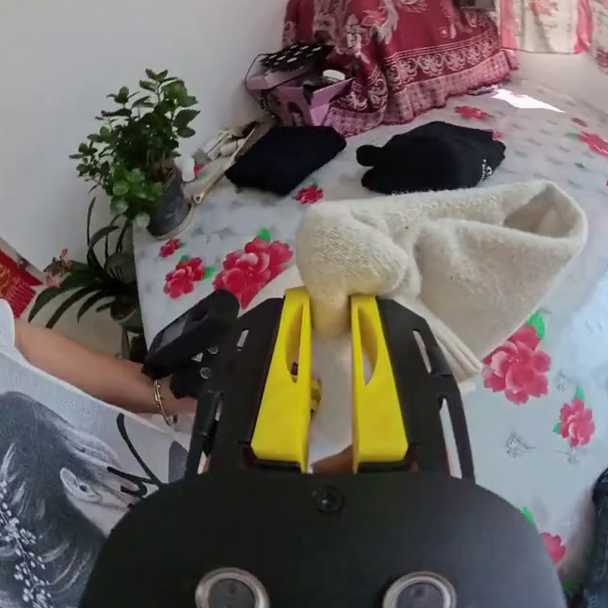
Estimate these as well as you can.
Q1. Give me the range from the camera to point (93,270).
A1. 1069 millimetres

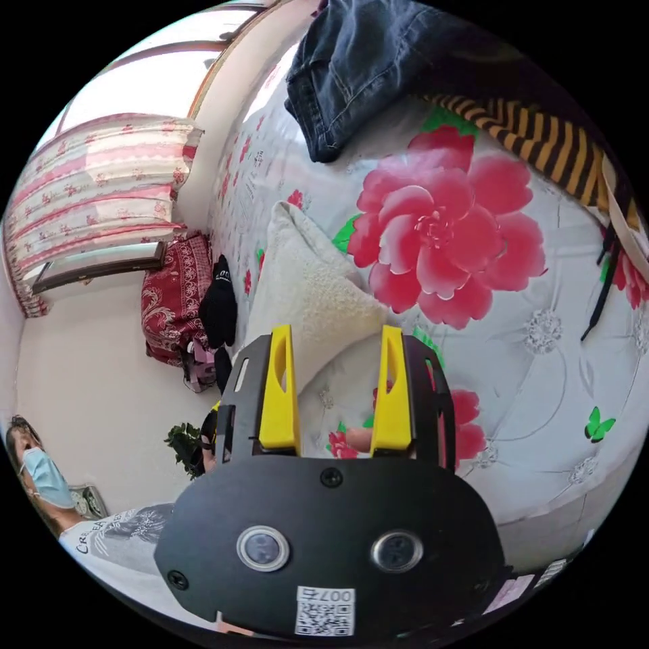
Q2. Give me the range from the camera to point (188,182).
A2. 1086 millimetres

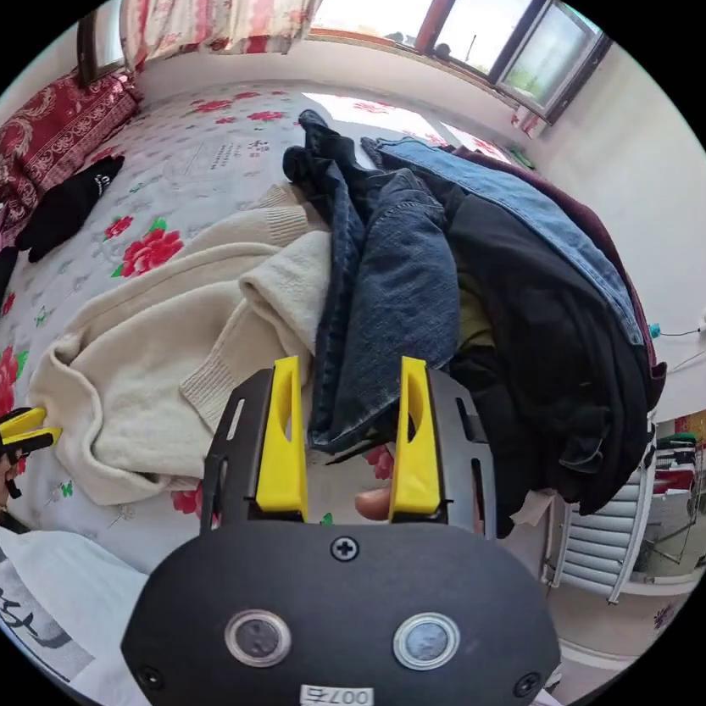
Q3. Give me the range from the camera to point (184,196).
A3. 444 millimetres

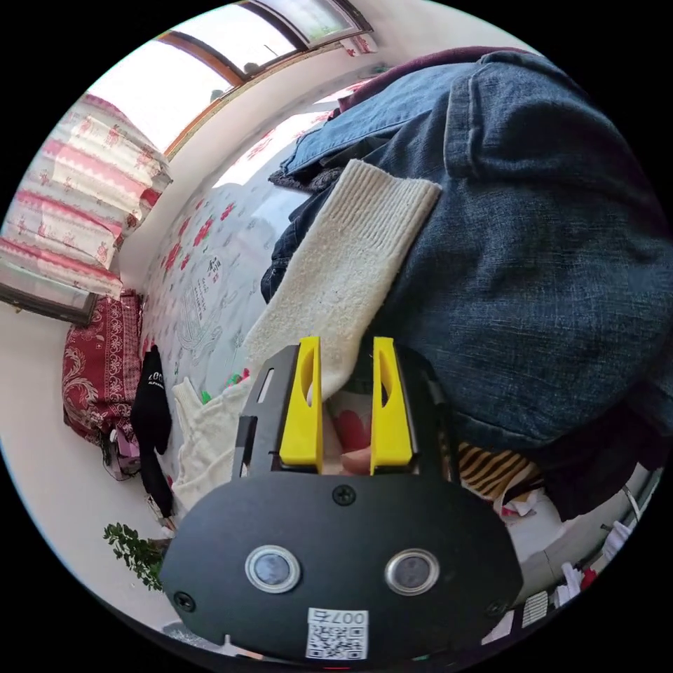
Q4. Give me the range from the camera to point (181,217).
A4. 1037 millimetres

